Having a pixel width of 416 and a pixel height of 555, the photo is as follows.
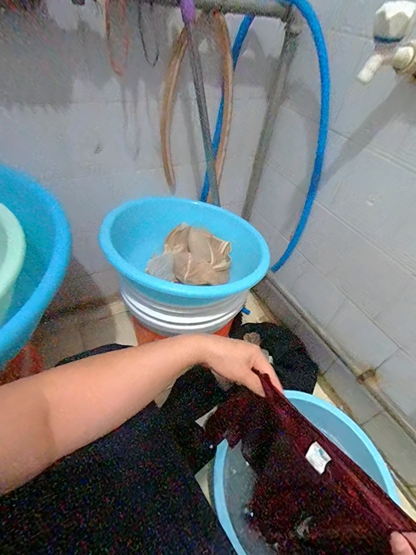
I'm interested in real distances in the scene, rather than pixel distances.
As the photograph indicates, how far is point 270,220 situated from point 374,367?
0.48 metres

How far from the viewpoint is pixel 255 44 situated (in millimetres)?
607

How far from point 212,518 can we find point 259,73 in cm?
88.5

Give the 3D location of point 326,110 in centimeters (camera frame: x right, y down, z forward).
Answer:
(23.6, -33.3, 56.5)

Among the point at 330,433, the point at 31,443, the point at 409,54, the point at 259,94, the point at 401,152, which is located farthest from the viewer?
the point at 259,94

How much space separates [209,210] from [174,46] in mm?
326

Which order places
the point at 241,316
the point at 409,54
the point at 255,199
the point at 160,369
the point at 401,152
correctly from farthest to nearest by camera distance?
the point at 241,316 > the point at 255,199 > the point at 401,152 > the point at 409,54 > the point at 160,369

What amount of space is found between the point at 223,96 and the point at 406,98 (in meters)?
0.36

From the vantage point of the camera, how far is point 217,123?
0.69 meters

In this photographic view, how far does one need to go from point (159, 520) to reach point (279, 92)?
0.88 metres

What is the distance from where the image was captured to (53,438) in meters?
0.29

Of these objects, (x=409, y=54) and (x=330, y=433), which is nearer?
(x=409, y=54)

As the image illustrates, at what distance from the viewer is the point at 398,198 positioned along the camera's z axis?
54.4 centimetres

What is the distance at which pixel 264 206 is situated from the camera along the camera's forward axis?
2.813 feet

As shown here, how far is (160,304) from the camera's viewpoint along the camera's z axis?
52.6 centimetres

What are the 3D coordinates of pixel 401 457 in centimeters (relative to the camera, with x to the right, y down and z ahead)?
(47.4, 44.1, 69.5)

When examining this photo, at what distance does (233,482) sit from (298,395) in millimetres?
227

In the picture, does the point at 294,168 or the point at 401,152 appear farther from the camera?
the point at 294,168

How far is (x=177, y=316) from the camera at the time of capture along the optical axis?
1.839 feet

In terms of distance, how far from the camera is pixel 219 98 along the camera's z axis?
0.65 meters

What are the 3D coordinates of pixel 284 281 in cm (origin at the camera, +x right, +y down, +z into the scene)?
(22.7, 1.3, 84.5)

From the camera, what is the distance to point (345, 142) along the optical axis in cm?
57.8
